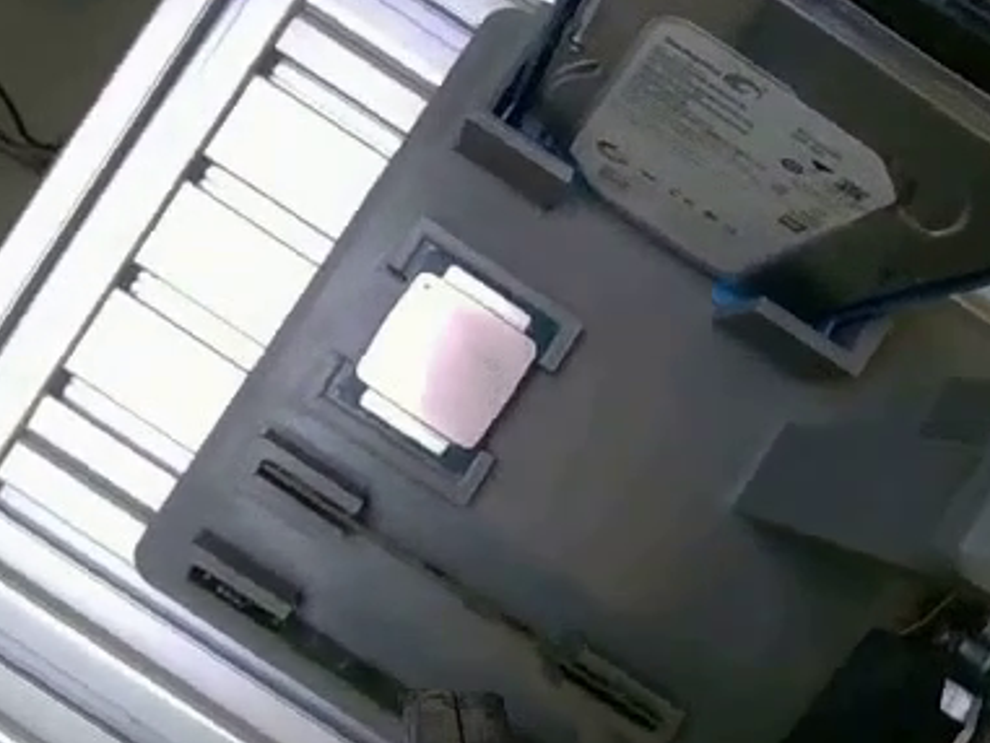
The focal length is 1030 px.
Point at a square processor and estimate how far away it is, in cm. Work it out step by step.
Position in the image: (450, 352)
Opposite edges: (390, 312), (513, 394)
Size in pixels = sqrt((513 - 390)^2 + (394 - 312)^2) = 148 px
Real size: about 4.3 cm
Distance from the camera = focal length * real size / size in pixels = 1030 * 4.3 / 148 = 29.9 cm
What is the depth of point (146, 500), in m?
0.320
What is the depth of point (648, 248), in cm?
30.8
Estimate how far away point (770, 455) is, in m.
0.306
